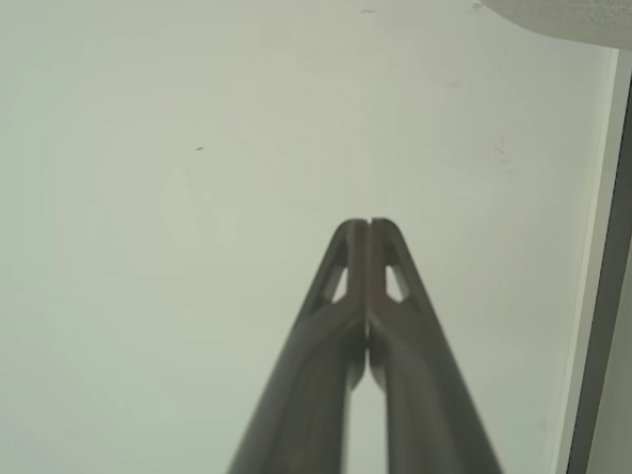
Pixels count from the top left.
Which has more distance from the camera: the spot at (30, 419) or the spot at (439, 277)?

When the spot at (439, 277) and the spot at (30, 419) are compared by camera distance, the farther is the spot at (30, 419).

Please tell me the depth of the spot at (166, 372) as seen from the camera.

The picture puts the spot at (166, 372) at a depth of 0.808 m.

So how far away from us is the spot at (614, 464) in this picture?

Measured from the camera, the spot at (614, 464) is 0.785 m away.

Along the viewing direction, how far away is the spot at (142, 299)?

The distance between the lens and the spot at (142, 299) is 0.749 m.

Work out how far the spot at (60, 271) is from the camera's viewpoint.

The spot at (60, 271) lies at roughly 0.726 m from the camera.

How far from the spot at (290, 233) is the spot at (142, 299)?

Measured in 3D, the distance from the spot at (142, 299) to the spot at (290, 233) is 0.227 m.

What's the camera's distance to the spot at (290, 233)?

Relative to the camera, the spot at (290, 233) sits at a depth of 0.703 m.

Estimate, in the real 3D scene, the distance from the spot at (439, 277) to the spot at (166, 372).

The distance from the spot at (439, 277) to the spot at (166, 372) is 0.429 m.

